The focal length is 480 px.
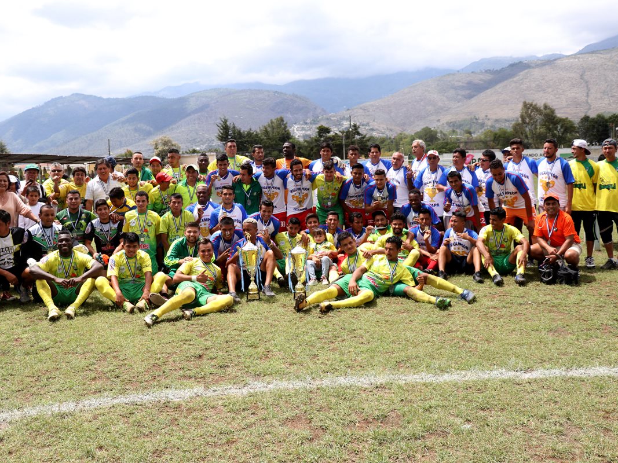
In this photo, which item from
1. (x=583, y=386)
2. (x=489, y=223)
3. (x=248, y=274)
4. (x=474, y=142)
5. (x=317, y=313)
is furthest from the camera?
(x=474, y=142)

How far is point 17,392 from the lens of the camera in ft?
13.6

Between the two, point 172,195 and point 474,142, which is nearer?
point 172,195

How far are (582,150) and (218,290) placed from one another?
6.41 metres

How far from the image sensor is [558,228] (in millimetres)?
7635

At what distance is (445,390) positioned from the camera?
157 inches

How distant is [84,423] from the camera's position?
3.58m

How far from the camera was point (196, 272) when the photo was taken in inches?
270

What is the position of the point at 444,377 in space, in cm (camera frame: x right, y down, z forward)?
(118, 127, 425)

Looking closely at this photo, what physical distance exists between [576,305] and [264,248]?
434cm

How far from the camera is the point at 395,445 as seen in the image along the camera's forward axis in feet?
10.7

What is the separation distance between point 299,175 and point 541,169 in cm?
419

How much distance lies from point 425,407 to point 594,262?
634 centimetres

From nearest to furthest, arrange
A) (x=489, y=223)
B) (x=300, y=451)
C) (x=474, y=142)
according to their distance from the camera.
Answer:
(x=300, y=451) → (x=489, y=223) → (x=474, y=142)

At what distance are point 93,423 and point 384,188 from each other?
6.40m

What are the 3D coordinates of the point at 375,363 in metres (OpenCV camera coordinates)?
(0.63, 1.25, 4.59)

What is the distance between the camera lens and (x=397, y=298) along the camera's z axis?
678 centimetres

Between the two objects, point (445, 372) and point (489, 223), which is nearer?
point (445, 372)

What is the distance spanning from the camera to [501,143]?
244 feet

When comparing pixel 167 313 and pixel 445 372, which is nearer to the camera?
pixel 445 372

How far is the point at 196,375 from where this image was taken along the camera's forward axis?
4.40 meters

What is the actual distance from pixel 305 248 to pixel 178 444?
496cm

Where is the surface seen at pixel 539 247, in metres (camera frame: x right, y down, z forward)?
(3.61, 0.25, 7.68)
